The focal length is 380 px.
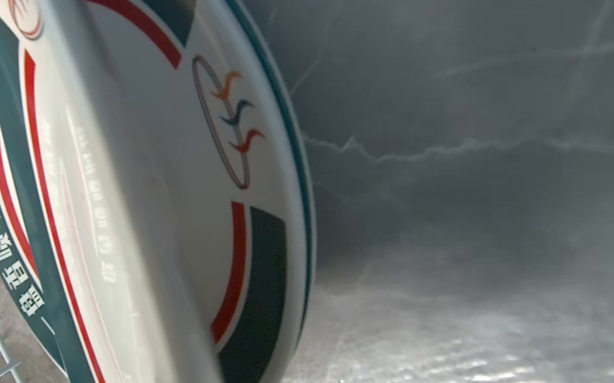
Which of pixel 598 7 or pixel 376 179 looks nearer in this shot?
pixel 598 7

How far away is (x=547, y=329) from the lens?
3.97 inches

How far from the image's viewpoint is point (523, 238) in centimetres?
9.7

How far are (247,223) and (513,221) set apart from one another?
0.058m

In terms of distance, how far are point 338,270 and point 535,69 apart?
0.204 ft

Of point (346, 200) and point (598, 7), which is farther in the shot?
point (346, 200)

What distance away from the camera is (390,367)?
0.119 meters

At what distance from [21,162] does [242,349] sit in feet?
0.373

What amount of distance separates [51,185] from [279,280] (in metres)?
0.092

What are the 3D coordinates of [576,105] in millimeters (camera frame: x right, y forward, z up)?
(48, 88, 15)

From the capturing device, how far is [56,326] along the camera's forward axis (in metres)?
0.152

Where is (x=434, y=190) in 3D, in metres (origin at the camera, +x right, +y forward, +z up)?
(0.028, 0.101, 0.000)

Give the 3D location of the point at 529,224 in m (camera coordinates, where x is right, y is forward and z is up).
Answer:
(0.045, 0.096, -0.007)

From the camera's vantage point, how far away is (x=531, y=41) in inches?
3.44

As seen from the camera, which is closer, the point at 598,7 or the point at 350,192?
the point at 598,7

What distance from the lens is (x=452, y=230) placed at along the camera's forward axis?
102 mm

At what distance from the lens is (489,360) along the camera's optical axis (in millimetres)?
108

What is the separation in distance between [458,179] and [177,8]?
0.076 m

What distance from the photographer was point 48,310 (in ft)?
0.509

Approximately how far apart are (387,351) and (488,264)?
0.036m

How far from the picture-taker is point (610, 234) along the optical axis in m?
0.092
